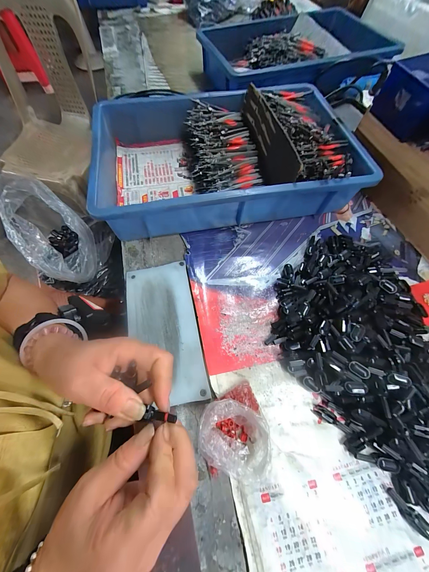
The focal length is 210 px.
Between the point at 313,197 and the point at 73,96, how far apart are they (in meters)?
1.147

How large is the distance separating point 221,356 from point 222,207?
0.217 metres

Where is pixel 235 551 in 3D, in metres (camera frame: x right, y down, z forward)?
(0.020, 0.262, 0.196)

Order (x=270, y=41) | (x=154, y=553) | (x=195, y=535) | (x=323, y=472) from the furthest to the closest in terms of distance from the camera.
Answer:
(x=270, y=41) > (x=323, y=472) > (x=195, y=535) > (x=154, y=553)

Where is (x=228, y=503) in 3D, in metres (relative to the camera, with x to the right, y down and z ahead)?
(0.015, 0.231, 0.213)

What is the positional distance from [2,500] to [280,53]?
91.5 centimetres

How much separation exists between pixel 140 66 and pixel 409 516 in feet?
3.608

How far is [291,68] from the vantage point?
19.58 inches

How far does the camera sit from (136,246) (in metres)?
0.356

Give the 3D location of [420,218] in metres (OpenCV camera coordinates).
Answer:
(0.327, -0.105, 0.356)

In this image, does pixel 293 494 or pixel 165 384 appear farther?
pixel 293 494

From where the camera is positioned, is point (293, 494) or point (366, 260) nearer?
point (293, 494)

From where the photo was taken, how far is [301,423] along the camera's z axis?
249mm

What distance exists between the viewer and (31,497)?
0.196 metres

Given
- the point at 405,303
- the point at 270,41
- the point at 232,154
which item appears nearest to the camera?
the point at 405,303

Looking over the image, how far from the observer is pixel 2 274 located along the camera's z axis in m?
0.259

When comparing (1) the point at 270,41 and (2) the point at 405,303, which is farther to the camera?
(1) the point at 270,41

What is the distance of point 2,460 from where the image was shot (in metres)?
0.178

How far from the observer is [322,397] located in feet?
0.852

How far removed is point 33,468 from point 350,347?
36.6cm

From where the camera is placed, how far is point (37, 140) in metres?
0.899

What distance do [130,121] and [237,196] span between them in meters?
0.330

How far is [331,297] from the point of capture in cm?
29.6
